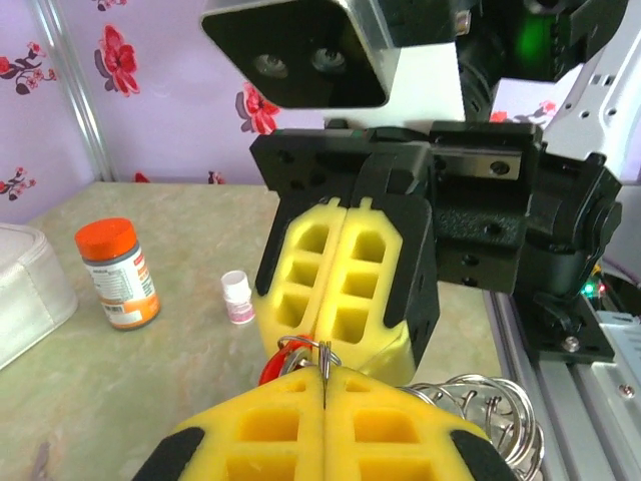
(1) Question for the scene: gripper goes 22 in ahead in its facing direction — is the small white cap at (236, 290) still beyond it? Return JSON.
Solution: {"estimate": false}
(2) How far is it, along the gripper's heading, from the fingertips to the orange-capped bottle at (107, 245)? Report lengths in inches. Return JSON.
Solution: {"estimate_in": 9.5}
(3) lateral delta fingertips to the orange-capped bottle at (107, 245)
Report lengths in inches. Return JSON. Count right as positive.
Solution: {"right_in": -8.0}
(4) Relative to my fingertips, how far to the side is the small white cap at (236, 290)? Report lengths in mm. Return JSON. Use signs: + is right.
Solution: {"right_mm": -89}
